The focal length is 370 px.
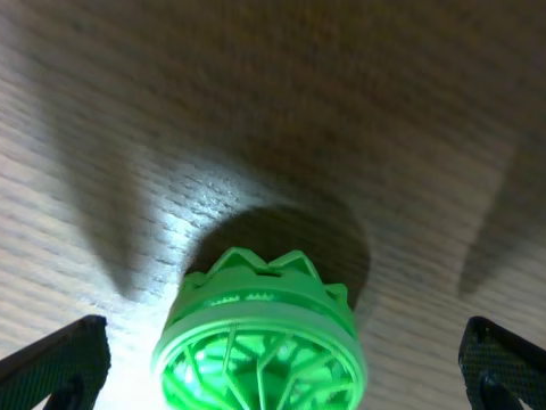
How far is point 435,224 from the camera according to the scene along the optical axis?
0.09 metres

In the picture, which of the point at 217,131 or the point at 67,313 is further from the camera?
the point at 67,313

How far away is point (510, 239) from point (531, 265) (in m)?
0.01

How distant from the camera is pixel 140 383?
0.13 m

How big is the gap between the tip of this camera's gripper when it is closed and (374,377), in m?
0.05

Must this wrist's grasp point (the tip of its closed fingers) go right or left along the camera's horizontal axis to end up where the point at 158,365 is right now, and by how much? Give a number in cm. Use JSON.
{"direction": "left", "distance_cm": 2.7}

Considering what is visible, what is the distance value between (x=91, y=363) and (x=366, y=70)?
0.300 ft

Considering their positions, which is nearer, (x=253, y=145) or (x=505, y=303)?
(x=253, y=145)

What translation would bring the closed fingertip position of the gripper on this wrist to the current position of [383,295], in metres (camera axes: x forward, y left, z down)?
(0.008, -0.031, -0.008)

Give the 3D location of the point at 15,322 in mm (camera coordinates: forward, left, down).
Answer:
(112, 78, 36)

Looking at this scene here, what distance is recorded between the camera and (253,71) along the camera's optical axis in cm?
7.3

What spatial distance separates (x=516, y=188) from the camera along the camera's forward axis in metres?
0.09

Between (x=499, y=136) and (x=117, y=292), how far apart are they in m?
0.10

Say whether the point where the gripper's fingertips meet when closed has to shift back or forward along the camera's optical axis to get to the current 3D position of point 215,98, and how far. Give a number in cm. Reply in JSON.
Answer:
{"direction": "back", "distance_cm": 2.0}

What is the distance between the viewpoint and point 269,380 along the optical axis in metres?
0.08

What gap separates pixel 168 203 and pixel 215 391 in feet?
0.15

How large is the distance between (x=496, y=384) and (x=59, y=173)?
0.365 ft

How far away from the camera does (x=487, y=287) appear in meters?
0.10

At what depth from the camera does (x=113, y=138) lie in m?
0.08

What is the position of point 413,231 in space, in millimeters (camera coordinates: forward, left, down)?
(91, -35, 7)

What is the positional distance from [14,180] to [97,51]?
0.04 metres

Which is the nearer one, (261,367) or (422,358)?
(261,367)

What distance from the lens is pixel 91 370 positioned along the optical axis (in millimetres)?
89

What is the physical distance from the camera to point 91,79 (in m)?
0.07

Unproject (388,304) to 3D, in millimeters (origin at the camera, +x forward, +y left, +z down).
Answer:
(105, -33, 28)
